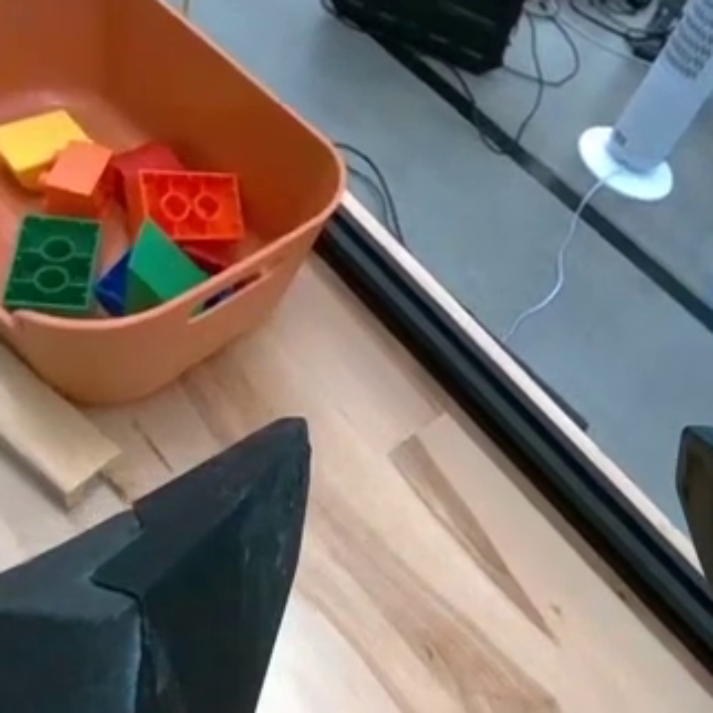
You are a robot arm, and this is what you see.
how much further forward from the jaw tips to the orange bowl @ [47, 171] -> approximately 23.5 centimetres
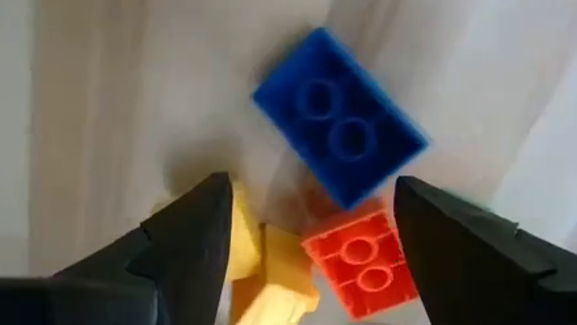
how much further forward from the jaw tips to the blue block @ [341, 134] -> approximately 2.4 centimetres
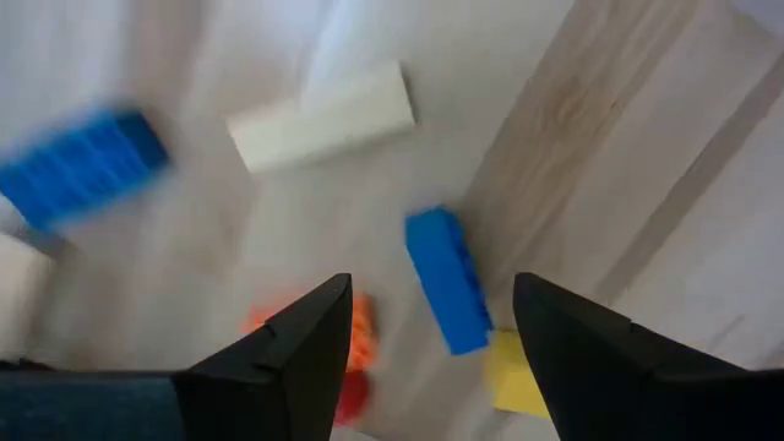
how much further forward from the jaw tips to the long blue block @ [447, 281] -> approximately 5.5 centimetres
